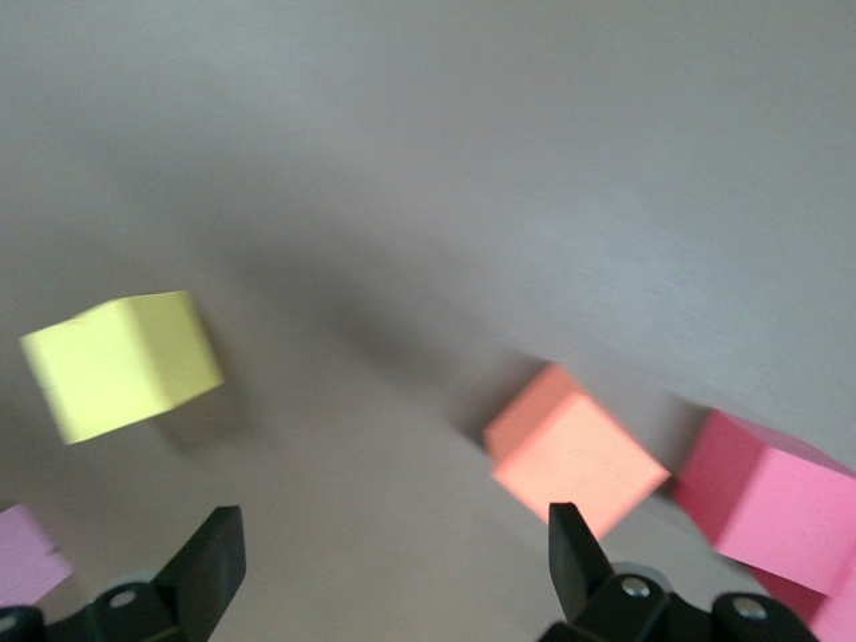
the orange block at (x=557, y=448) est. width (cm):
6
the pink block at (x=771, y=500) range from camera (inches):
9
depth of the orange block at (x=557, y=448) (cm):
24
